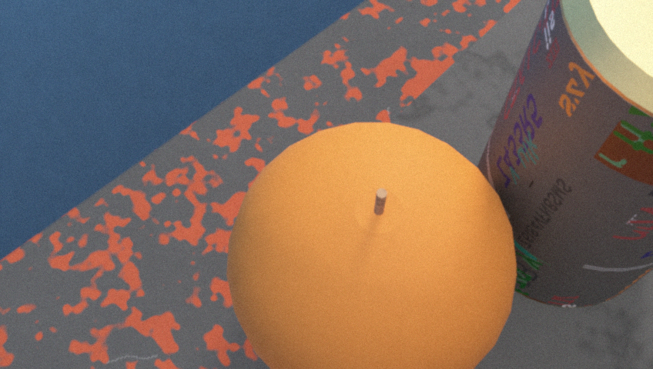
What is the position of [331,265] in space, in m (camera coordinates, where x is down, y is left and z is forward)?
(0.020, -0.001, 0.168)

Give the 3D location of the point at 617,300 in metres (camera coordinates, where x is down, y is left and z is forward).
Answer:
(0.040, -0.100, 0.241)

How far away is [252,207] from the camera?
18.8cm

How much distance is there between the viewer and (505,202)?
205 mm

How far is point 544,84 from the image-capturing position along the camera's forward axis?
16.2 cm

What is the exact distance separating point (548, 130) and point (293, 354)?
0.274ft

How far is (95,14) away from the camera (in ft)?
2.125

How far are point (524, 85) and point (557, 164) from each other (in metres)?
0.022

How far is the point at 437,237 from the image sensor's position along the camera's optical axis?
0.171m

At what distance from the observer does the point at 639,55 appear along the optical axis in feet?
0.450

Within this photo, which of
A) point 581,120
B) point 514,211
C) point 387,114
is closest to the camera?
point 581,120

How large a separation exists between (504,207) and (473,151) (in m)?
0.062

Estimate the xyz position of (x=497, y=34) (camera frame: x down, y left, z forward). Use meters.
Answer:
(-0.062, -0.071, 0.291)

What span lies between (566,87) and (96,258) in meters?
0.172

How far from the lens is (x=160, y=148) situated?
26.9 centimetres

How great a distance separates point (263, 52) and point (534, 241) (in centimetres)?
73.1

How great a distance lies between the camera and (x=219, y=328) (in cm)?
23.8

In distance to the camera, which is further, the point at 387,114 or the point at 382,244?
the point at 387,114

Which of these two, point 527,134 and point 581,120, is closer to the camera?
point 581,120

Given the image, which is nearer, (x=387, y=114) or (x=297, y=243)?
(x=297, y=243)

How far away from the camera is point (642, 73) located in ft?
0.445

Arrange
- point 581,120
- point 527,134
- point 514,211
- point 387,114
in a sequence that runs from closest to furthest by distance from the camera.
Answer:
point 581,120 → point 527,134 → point 514,211 → point 387,114

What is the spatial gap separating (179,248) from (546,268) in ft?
0.410
